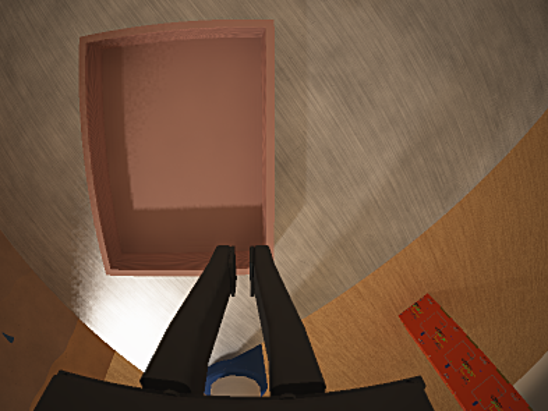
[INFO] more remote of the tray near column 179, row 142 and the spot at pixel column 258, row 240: The spot at pixel column 258, row 240.
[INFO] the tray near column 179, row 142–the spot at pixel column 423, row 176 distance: 0.260 metres.
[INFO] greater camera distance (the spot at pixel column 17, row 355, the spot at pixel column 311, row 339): The spot at pixel column 311, row 339.
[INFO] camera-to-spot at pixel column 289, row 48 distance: 0.239 metres.
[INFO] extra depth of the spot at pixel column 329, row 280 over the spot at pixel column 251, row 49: 0.092 metres.
